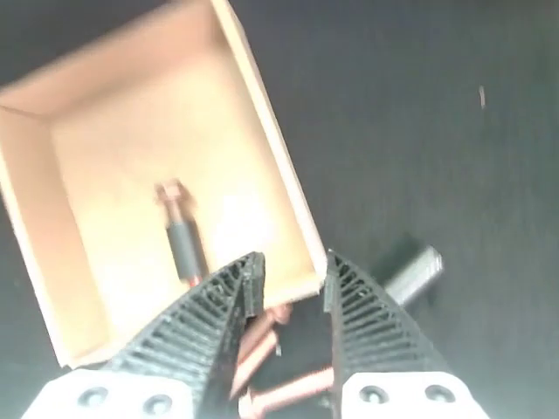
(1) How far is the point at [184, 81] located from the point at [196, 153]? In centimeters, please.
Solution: roughly 4.5 cm
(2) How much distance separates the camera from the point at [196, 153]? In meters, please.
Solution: roughly 0.245 m
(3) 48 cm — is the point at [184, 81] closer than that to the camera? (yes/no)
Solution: yes
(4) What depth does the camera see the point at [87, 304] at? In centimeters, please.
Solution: roughly 23.7 cm
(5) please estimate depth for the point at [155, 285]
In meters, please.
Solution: roughly 0.249 m
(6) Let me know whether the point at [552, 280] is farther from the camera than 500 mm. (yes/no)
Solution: no
